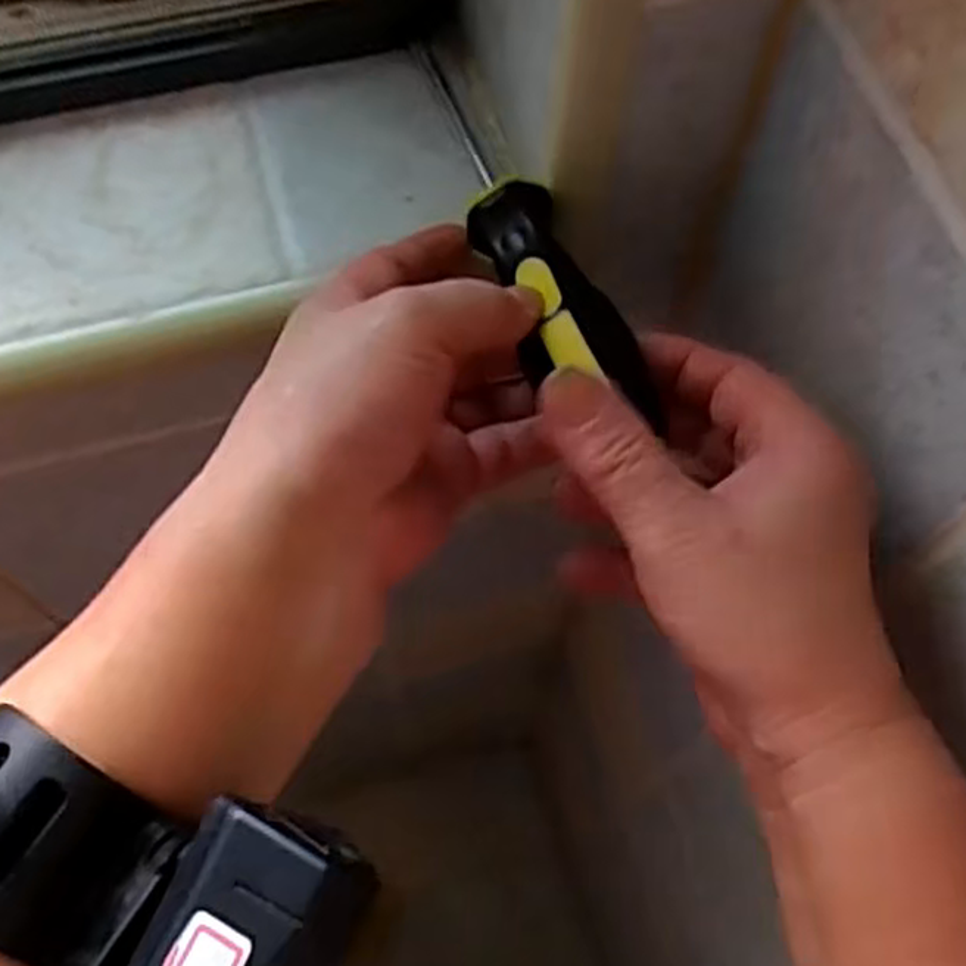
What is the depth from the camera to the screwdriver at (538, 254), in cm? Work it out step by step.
Opposite edges: (425, 47), (661, 436)
Actual size across the line of sight ≈ 14.2 cm
Size in pixels = sqrt((661 - 425)^2 + (436 - 47)^2) = 455 px
Focal length ≈ 1010 px
Distance = focal length * actual size / size in pixels = 1010 * 14.2 / 455 = 31.5 cm
